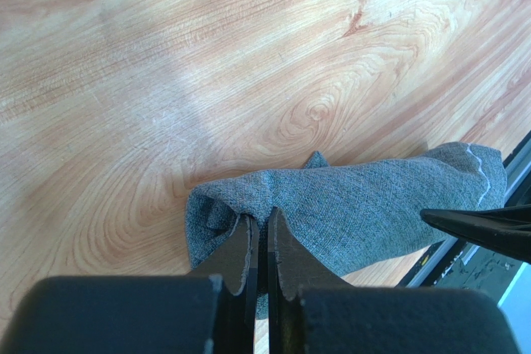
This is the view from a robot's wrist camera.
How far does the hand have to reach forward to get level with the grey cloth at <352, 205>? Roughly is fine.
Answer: 14 millimetres
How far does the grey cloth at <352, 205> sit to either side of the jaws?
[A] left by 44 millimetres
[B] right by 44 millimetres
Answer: B
